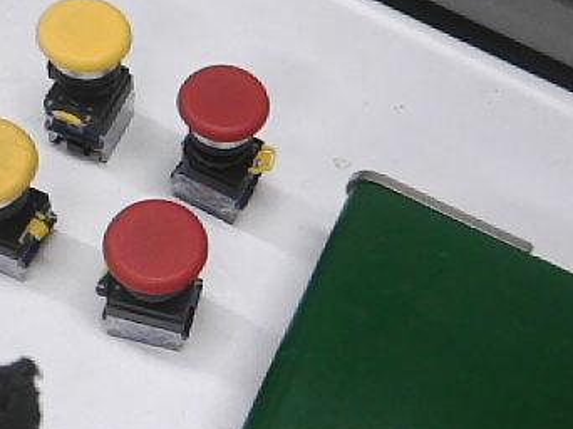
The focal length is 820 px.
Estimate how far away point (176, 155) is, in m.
0.407
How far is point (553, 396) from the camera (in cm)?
31.6
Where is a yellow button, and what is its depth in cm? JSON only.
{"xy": [84, 36], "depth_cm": 34.0}
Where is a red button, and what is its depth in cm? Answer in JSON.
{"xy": [154, 242], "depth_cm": 30.3}
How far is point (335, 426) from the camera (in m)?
0.293
